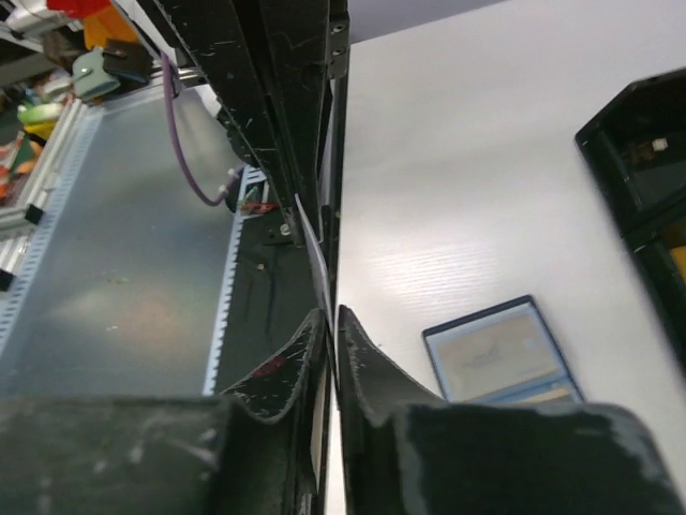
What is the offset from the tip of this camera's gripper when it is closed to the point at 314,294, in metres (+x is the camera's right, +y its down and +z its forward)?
(-0.027, 0.015, 0.301)

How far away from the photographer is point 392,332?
404 mm

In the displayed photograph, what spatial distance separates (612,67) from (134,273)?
63.1 cm

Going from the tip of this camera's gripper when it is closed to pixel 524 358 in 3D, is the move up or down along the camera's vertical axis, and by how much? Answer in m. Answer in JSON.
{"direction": "down", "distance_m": 0.062}

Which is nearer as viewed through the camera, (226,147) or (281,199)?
(281,199)

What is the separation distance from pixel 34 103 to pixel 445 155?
248.4cm

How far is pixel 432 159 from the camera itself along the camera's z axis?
488mm

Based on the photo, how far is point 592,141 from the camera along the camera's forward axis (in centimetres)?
38.8

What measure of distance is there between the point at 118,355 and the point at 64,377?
0.258 feet

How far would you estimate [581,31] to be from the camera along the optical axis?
0.507m

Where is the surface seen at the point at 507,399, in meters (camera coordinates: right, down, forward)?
(0.133, 0.112, 0.337)

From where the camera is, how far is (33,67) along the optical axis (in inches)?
93.35

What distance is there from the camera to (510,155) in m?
0.455

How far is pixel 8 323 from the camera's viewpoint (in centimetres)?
58.5

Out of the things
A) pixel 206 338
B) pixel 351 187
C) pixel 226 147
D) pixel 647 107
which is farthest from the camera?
pixel 226 147

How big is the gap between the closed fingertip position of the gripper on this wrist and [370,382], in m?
0.065

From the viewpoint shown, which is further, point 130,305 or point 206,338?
point 130,305

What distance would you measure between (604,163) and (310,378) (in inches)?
15.34

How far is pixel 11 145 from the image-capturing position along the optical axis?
216.5cm

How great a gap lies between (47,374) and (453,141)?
57.3 centimetres

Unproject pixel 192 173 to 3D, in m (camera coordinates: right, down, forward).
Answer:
(-0.222, -0.130, 0.618)

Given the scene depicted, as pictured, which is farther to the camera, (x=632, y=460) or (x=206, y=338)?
(x=206, y=338)

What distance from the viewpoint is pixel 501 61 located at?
1.731 ft

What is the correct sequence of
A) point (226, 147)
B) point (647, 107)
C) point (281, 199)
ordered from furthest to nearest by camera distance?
point (226, 147), point (647, 107), point (281, 199)

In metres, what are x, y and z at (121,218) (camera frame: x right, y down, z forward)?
(-0.325, -0.063, 0.614)

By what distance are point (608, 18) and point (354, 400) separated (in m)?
0.622

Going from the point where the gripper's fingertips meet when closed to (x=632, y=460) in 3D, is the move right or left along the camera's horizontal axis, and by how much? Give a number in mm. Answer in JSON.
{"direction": "right", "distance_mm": 26}
